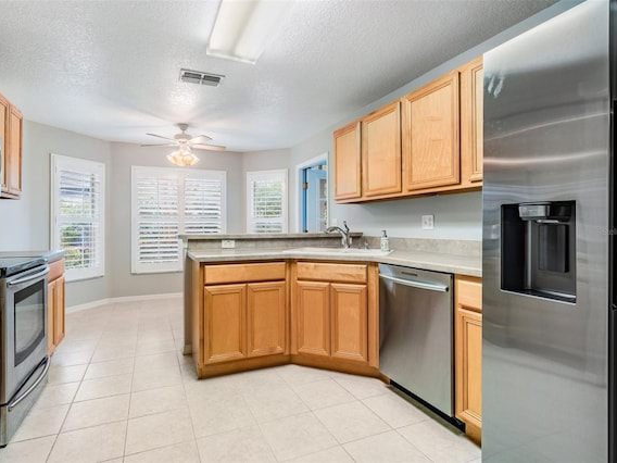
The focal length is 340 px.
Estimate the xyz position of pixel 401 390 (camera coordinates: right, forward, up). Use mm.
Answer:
(636, 2345, -1097)

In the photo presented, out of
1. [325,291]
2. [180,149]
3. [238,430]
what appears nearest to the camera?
[238,430]

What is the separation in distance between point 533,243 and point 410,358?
1123mm

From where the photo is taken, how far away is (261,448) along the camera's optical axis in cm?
171

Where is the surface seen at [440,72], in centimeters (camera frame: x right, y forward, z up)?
(105, 274, 127)

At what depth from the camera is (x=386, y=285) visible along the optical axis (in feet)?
7.74

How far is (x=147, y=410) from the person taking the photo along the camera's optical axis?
204 cm

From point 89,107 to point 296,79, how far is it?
7.47ft

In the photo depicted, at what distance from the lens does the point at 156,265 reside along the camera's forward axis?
5.18m

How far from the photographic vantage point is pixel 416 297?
213cm

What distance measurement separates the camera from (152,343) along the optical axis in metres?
3.22

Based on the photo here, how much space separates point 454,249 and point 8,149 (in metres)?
3.74

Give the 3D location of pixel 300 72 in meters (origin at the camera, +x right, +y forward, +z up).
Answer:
(-0.07, 2.79, 1.32)

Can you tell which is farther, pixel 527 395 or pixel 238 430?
pixel 238 430

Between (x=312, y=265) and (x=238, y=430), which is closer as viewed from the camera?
(x=238, y=430)

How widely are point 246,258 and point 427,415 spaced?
1.57m

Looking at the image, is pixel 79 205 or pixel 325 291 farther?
pixel 79 205

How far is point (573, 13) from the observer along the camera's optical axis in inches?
47.4

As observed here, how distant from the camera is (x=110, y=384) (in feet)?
7.79

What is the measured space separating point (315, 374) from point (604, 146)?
7.21 ft

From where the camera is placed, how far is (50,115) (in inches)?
147

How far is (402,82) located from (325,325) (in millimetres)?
2223

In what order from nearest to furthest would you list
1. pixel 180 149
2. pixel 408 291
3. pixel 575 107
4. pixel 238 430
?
pixel 575 107 → pixel 238 430 → pixel 408 291 → pixel 180 149
